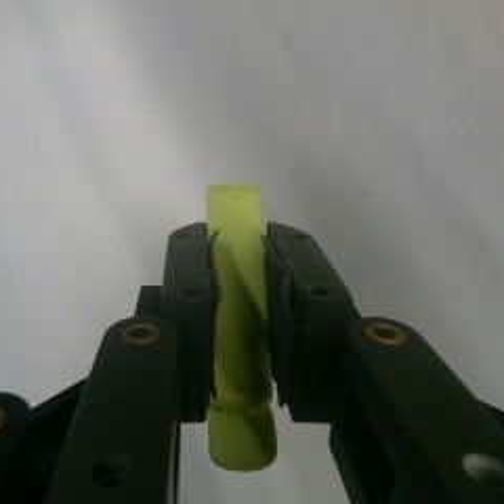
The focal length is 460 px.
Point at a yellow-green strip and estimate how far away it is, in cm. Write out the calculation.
Position in the image: (240, 316)
Opposite edges: (242, 185), (242, 471)
Size in pixels = 471 - 185 = 286 px
Physical size ≈ 5.5 cm
Distance = focal length * physical size / size in pixels = 460 * 5.5 / 286 = 8.8 cm
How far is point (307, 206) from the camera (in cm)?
15.7
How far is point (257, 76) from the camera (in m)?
0.175
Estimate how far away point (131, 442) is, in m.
0.050
